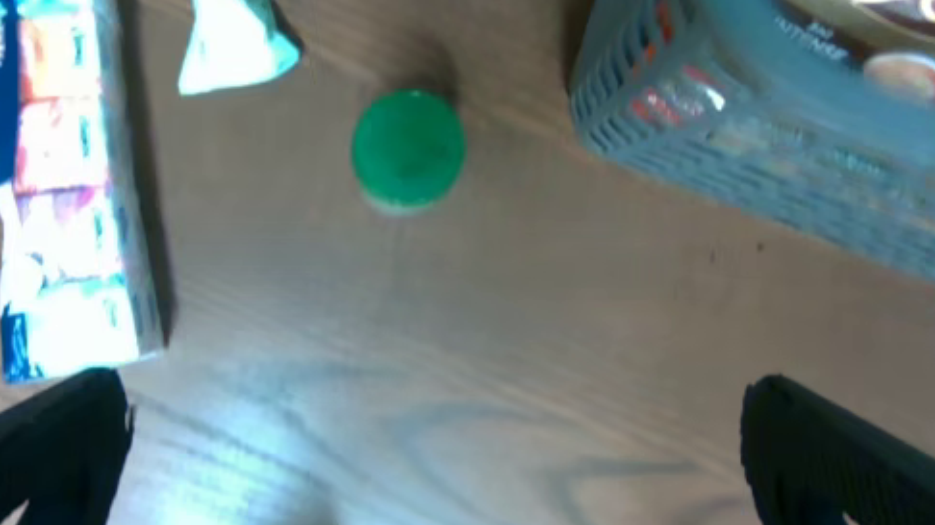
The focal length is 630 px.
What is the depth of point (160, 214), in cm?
41.9
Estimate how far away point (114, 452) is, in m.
0.09
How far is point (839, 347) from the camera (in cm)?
45.6
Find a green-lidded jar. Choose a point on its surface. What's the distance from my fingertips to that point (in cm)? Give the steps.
Where the fingertips would meet: pixel (430, 406), depth ≈ 9.5 cm
Green-lidded jar: pixel (408, 143), depth ≈ 36.0 cm
Ahead = object depth − fingertip depth = 36.0 − 9.5 = 26.5 cm
Right of the fingertips ≈ -1.5 cm
Down from the fingertips ≈ -5.8 cm
Distance = √(ahead² + right² + down²) = √(26.5² + (-1.5)² + (-5.8)²) = 27.2 cm
